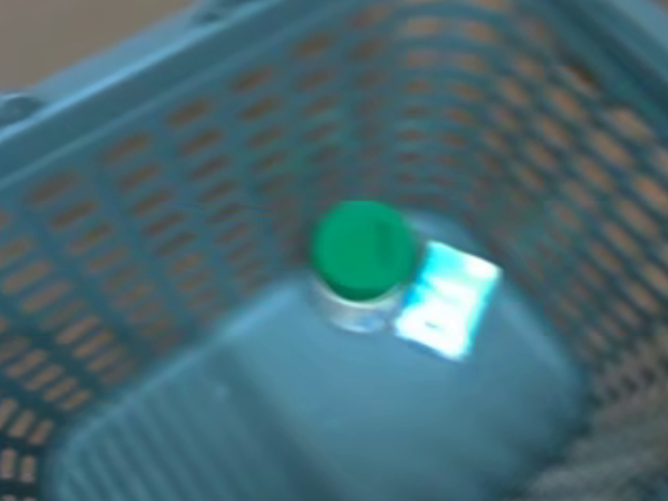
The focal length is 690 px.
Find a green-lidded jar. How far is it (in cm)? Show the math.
Position in the image: (368, 246)
Edge pixels: (365, 201), (365, 330)
Apparent size = 330 - 201 = 129 px
Real size ≈ 9.0 cm
Distance from the camera = focal length × real size / apparent size = 690 × 9.0 / 129 = 48.1 cm
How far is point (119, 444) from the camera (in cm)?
47.2
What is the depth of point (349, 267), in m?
0.454
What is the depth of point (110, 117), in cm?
30.9
